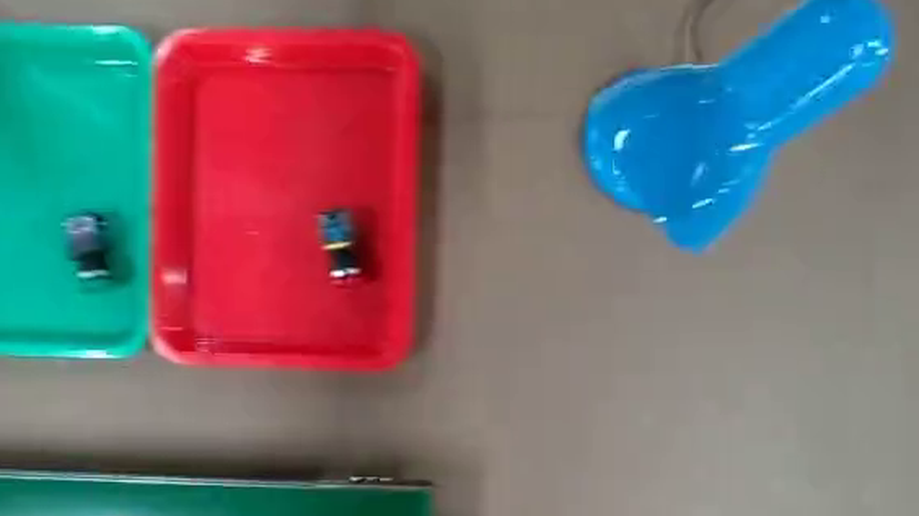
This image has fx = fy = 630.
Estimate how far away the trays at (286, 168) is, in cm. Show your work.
True span ≈ 33.0 cm
Edge pixels: (283, 367), (289, 29)
Apparent span = √((289 − 283)² + (367 − 29)²) = 338 px
Depth = focal length × true span / apparent span = 630 × 33.0 / 338 = 61.5 cm
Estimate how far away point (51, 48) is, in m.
0.638
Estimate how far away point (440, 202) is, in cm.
64.2
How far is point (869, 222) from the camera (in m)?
0.620
